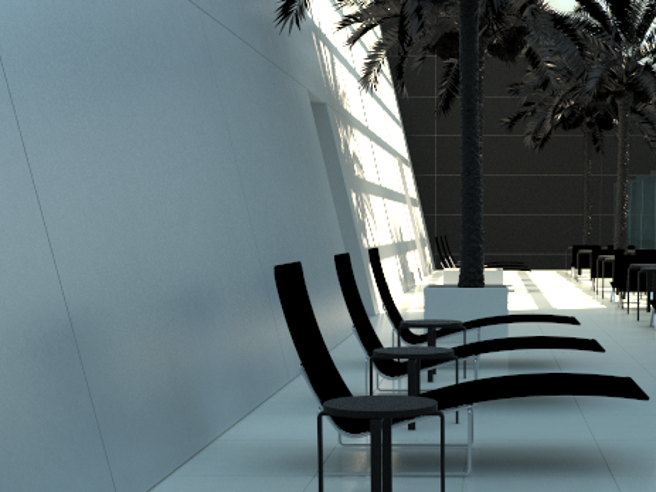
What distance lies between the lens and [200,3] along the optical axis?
1115 centimetres

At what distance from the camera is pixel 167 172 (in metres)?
8.54

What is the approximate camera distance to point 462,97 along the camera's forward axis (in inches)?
595

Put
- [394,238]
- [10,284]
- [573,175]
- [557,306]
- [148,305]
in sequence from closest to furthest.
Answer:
1. [10,284]
2. [148,305]
3. [557,306]
4. [394,238]
5. [573,175]

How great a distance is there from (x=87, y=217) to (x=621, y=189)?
2253cm

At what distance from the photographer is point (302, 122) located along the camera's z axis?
52.2 feet

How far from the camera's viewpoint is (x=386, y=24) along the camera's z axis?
131ft

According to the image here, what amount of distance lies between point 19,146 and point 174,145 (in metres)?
3.01

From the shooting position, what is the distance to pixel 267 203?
12.0m

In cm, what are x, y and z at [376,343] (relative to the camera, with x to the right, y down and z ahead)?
(38, 78, 992)

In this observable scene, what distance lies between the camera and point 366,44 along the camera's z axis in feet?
102

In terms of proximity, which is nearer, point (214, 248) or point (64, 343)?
point (64, 343)

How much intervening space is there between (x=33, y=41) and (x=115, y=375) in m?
1.70

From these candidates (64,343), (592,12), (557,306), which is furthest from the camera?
(557,306)

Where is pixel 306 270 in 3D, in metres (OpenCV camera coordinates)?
(-0.22, 0.27, 13.42)

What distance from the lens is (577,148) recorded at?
39.1m

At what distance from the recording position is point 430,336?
10.8m

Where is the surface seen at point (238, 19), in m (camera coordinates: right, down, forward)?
(-0.87, -2.24, 12.96)

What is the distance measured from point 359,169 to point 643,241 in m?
11.7

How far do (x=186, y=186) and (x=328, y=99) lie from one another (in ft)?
35.3

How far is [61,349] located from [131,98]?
2.69 m

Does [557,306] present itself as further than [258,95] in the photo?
Yes
